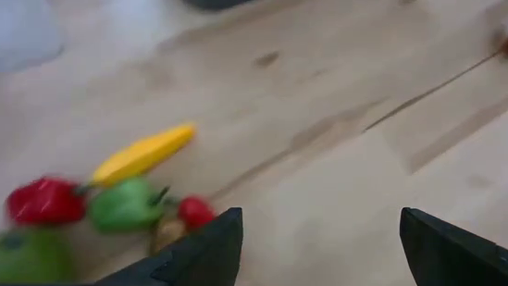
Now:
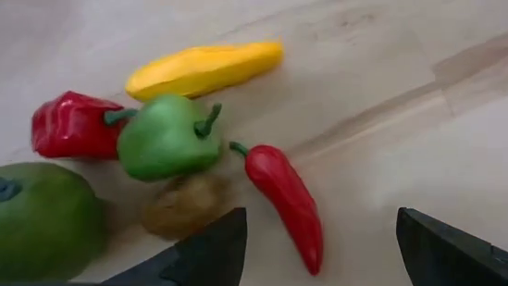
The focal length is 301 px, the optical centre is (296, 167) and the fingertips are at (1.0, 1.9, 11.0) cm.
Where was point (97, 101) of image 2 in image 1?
[66, 181]
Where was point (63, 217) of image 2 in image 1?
[51, 260]
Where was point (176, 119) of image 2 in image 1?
[136, 195]
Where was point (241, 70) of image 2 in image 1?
[169, 148]
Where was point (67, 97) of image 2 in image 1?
[43, 181]
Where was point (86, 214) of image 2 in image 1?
[62, 259]
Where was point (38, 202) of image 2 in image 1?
[35, 250]
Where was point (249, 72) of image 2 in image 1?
[174, 148]
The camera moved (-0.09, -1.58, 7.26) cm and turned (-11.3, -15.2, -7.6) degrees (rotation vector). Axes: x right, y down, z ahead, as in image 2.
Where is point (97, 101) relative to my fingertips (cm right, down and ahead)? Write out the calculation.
Match in image 1: (66, 181)
Lens distortion: small
Without the rotation = (66, 181) rotated by (11.3, 15.2, 7.6) degrees = (174, 101)
Parallax in x = 174 - 97 = 77 px
Pixels from centre = 174 - 296 = -122 px
Depth = (focal length * move right - pixels from centre * move ahead) / parallax = (301 * (-0.09) - (-122) * 7.26) / 77 = (-27.09 - (-885.72)) / 77 = 858.63 / 77 = 11.2 cm
Right of the camera = (x - centre x) * depth / focal length = (97 - 296) * 11.2 / 301 = -7.4 cm
Down from the camera = (y - centre y) * depth / focal length = (101 - 167) * 11.2 / 301 = -2.5 cm
From the fingertips = (right, down, depth) - fingertips = (-7.4, -2.5, 11.2) - (1.0, 1.9, 11.0) = (-8.4, -4.4, 0.2) cm
Between the fingers? no
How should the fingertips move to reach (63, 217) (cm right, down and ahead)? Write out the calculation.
Match in image 1: (51, 260)
Lens distortion: small
Without the rotation = (51, 260) rotated by (11.3, 15.2, 7.6) degrees = (162, 166)
Parallax in x = 162 - 63 = 99 px
Pixels from centre = 162 - 296 = -134 px
Depth = (focal length * move right - pixels from centre * move ahead) / parallax = (301 * (-0.09) - (-134) * 7.26) / 99 = (-27.09 - (-972.84)) / 99 = 945.75 / 99 = 9.6 cm
Right of the camera = (x - centre x) * depth / focal length = (63 - 296) * 9.6 / 301 = -7.4 cm
Down from the camera = (y - centre y) * depth / focal length = (217 - 167) * 9.6 / 301 = 1.6 cm
From the fingertips = (right, down, depth) - fingertips = (-7.4, 1.6, 9.6) - (1.0, 1.9, 11.0) = (-8.4, -0.3, -1.4) cm
Between the fingers? no
